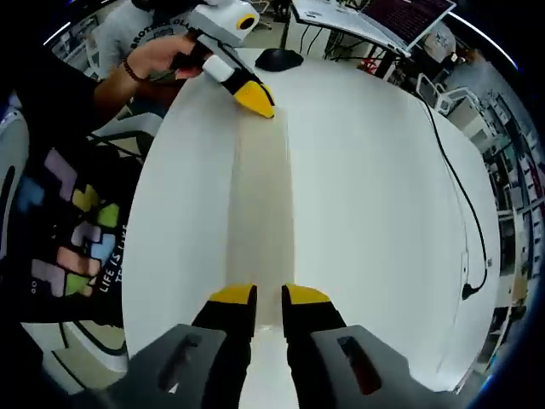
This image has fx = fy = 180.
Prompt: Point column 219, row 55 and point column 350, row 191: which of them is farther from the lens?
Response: point column 350, row 191

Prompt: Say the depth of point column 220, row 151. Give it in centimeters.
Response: 19.8

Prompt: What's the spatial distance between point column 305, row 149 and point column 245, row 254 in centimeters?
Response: 14.3

